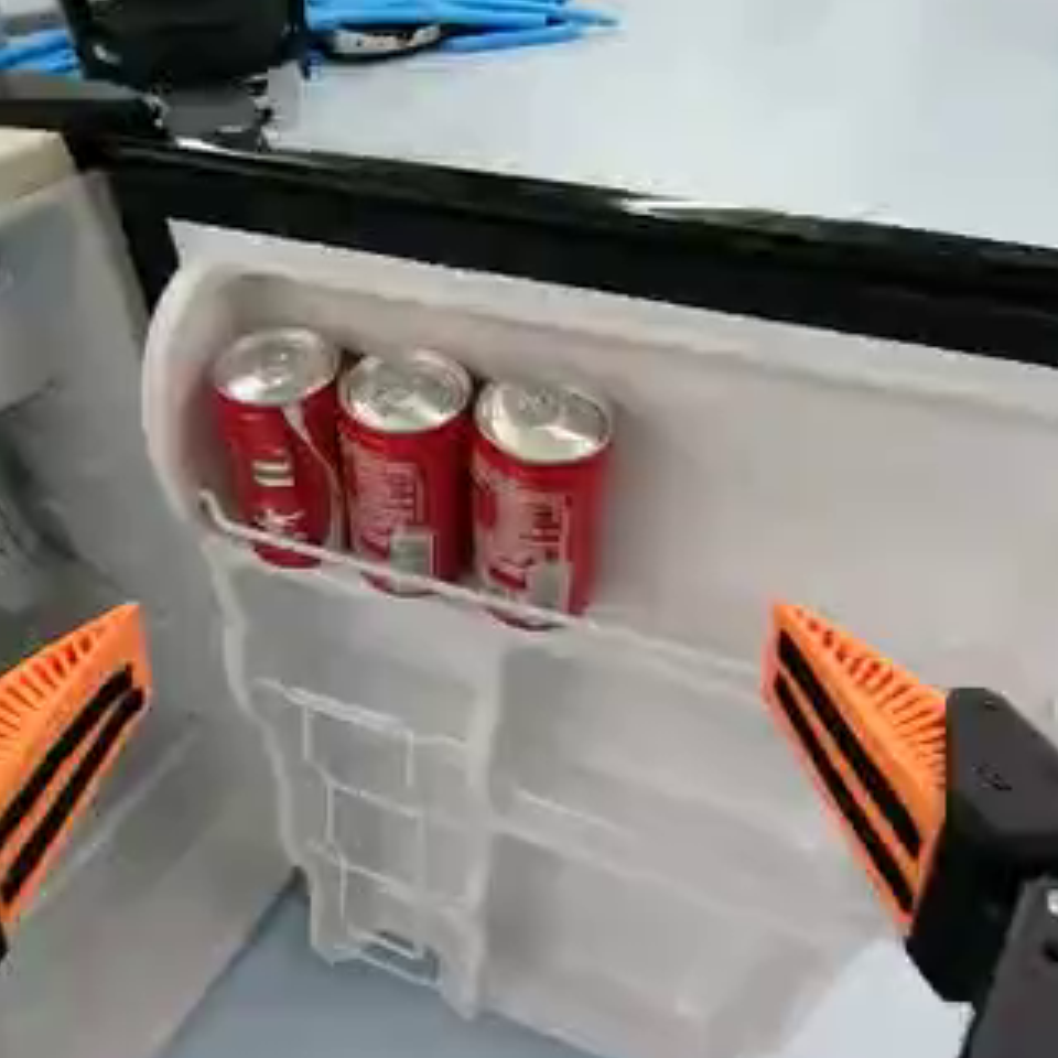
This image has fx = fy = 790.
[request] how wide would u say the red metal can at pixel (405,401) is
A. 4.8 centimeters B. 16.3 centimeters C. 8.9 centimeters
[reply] A. 4.8 centimeters
